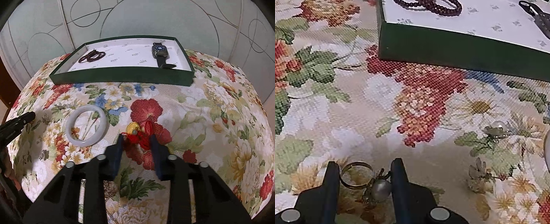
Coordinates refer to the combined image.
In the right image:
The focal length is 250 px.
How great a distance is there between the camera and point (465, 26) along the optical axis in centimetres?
26.4

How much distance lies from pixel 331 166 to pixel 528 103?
0.177m

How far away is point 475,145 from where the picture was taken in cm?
16.2

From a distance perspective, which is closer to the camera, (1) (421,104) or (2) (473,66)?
(1) (421,104)

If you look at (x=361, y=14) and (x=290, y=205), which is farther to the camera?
(x=361, y=14)

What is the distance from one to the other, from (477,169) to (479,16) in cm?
22.1

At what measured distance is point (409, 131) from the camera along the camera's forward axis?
0.513 feet

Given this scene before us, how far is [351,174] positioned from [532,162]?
12.8 cm

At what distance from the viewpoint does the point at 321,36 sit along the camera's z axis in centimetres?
19.9

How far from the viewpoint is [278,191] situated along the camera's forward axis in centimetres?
11.1

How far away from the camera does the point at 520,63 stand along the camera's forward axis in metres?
0.212

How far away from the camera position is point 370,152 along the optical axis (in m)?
0.140

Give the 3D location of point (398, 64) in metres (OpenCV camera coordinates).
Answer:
(-0.010, -0.038, 0.196)

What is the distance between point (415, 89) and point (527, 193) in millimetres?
111

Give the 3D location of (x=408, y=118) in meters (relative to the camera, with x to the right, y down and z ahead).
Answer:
(-0.003, 0.004, 0.163)

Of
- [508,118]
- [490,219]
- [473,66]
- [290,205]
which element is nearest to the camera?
[290,205]

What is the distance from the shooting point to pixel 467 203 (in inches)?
5.26
